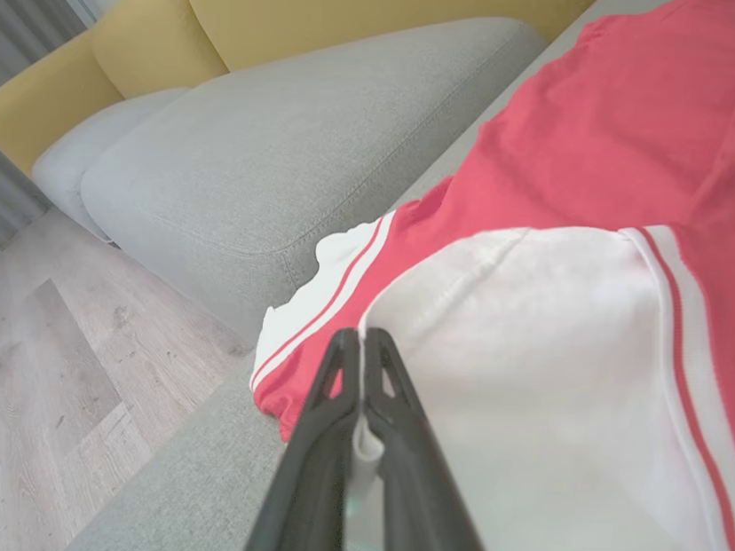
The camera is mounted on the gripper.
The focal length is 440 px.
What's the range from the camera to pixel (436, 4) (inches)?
Roughly 30.0 inches.
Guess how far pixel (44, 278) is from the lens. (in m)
Roughly 1.863 meters from the viewpoint.
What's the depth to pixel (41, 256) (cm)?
I'd say 215.3 centimeters.
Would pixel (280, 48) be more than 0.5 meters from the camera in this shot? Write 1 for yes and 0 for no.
1
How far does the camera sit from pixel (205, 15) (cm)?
Roughly 127.5 centimeters from the viewpoint.
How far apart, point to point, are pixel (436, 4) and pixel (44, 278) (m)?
That's roughly 1.954 meters.
